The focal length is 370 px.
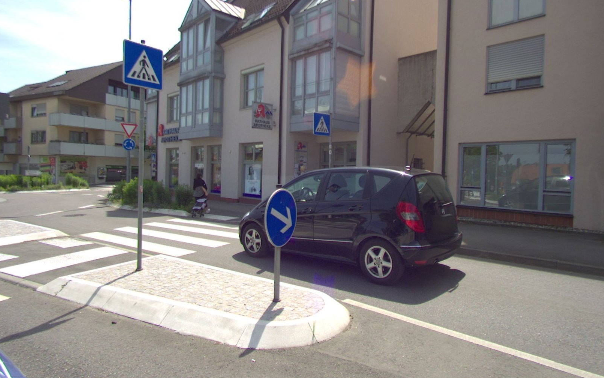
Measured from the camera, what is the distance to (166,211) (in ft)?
46.2

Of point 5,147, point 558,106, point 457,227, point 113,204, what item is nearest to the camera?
point 457,227

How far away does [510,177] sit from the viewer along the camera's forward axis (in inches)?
415

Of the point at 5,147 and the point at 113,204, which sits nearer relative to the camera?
the point at 113,204

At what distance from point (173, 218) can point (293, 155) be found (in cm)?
518

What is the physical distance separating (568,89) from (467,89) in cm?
253

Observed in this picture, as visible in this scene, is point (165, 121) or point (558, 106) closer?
point (558, 106)

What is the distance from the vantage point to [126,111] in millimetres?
42471

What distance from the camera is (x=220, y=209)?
49.2 ft

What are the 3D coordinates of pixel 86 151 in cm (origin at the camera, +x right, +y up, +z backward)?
(-2242, 377, -3844)

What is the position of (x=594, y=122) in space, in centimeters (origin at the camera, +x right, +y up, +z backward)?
(704, 156, -908)

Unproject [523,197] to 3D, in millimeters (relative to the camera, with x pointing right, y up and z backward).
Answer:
(6062, -214, -10360)

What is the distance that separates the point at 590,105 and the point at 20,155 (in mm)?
49287

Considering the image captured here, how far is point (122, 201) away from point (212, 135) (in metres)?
4.99

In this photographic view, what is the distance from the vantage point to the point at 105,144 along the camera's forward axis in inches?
1587

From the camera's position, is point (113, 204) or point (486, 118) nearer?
point (486, 118)

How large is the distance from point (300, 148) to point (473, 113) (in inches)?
261

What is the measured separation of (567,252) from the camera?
644 cm

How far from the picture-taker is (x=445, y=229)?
496 cm

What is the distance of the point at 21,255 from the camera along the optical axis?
695 centimetres

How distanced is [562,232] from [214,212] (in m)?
10.9

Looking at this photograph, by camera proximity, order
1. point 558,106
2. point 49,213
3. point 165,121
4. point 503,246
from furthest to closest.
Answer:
point 165,121
point 49,213
point 558,106
point 503,246

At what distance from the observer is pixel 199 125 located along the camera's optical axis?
19912 mm
